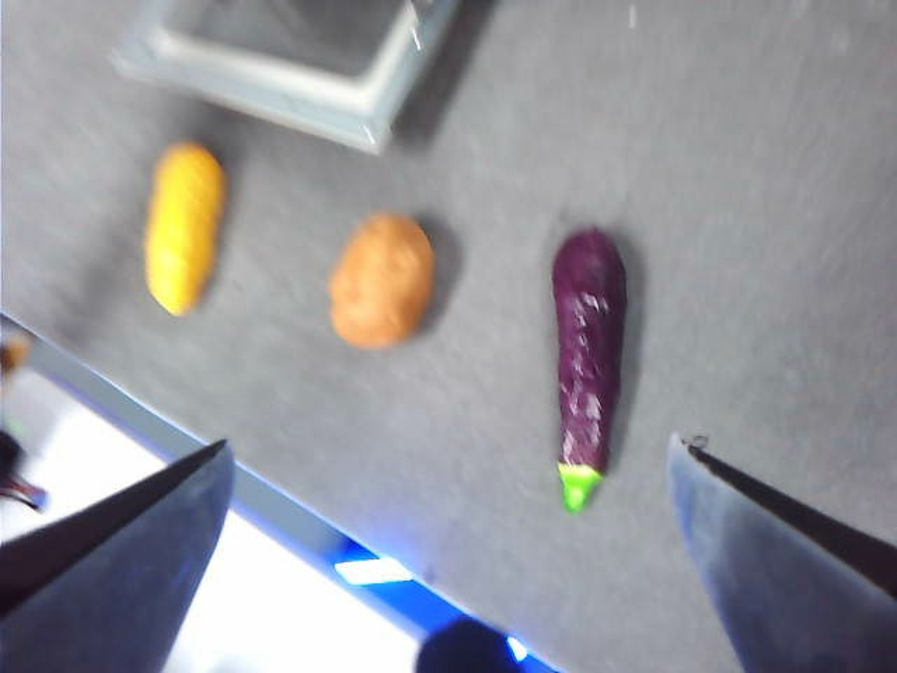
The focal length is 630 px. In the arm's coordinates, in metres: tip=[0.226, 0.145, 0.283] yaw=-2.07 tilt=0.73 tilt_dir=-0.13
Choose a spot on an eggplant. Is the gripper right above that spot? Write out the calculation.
Eggplant: at (590, 274)
Spot straight below the gripper: (593, 505)
Offset right in the picture ≈ 0.011 m
Offset up in the picture ≈ 0.129 m
Picture right, in the arm's axes = (cos(yaw), sin(yaw)) = (cos(-2.07), sin(-2.07)) = (-0.479, -0.878)
Picture up, in the arm's axes = (-sin(yaw), cos(yaw)) = (0.878, -0.479)
Move = offset right × picture right + offset up × picture up = 0.011 × (-0.479, -0.878) + 0.129 × (0.878, -0.479) = (0.108, -0.071) m
New position = tip + move = (0.226, 0.145) + (0.108, -0.071) = (0.334, 0.074) m
Distance to move = √(0.108² + (-0.071)²) = 0.129 m
Lined up (within 0.02 m)? 0.129 ≥ 0.02, so no
